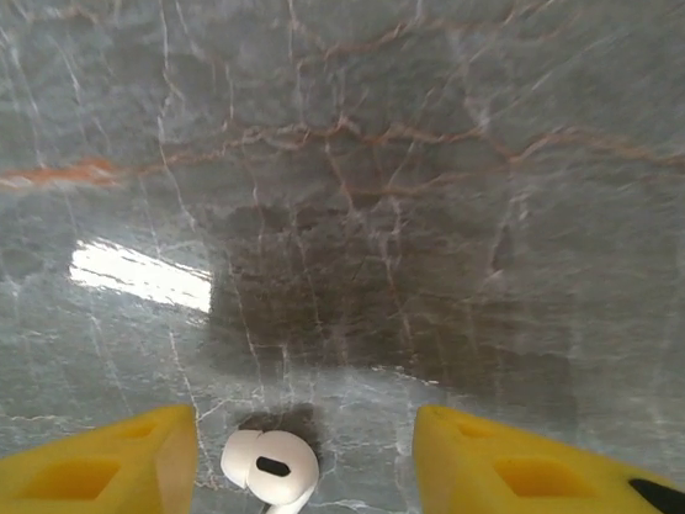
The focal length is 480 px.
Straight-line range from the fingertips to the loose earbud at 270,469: 0.019 m.
